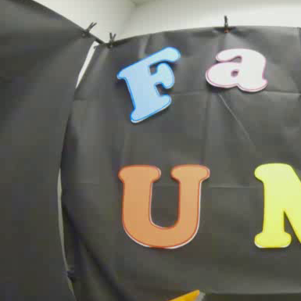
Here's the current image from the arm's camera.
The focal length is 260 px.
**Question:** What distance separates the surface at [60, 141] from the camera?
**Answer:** 994 millimeters

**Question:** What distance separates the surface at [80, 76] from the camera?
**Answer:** 1172 millimeters

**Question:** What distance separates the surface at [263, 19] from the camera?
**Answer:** 1036 millimeters

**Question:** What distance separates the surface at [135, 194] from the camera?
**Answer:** 868 millimeters

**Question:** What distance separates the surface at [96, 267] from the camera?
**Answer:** 832 millimeters

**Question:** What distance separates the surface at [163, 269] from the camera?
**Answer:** 730 millimeters

